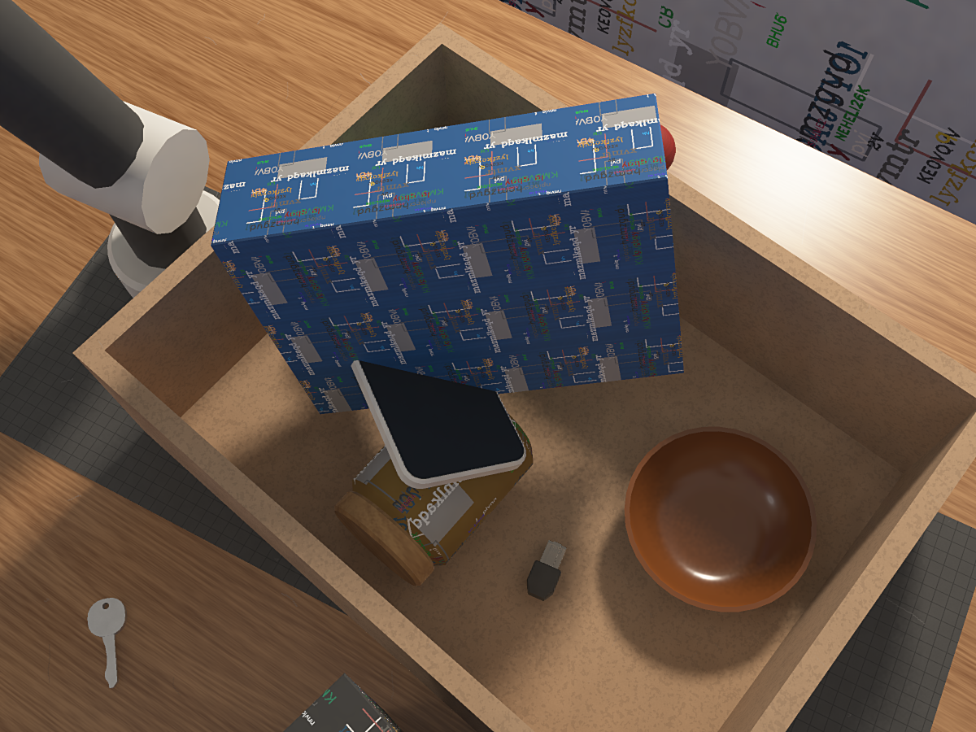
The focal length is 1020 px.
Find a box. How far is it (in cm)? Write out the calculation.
Pixel: (464, 252)
Edges: (237, 287), (672, 232)
Apparent size = sqrt((672 - 237)^2 + (287 - 232)^2) = 438 px
True size ≈ 21.1 cm
Depth = focal length * true size / apparent size = 1020 * 21.1 / 438 = 49.1 cm
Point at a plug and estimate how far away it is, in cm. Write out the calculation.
Pixel: (546, 572)
Edges: (535, 597), (557, 543)
Apparent size = sqrt((557 - 535)^2 + (597 - 543)^2) = 58 px
True size ≈ 3.5 cm
Depth = focal length * true size / apparent size = 1020 * 3.5 / 58 = 61.6 cm
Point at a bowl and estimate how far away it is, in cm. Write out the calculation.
Pixel: (721, 519)
Edges: (625, 519), (816, 519)
Apparent size = 816 - 625 = 191 px
True size ≈ 11.2 cm
Depth = focal length * true size / apparent size = 1020 * 11.2 / 191 = 59.8 cm
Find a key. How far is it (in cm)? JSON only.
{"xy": [108, 630], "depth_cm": 60.4}
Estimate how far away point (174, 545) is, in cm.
62.8
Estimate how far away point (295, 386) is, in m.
0.667
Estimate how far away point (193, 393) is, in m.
0.654
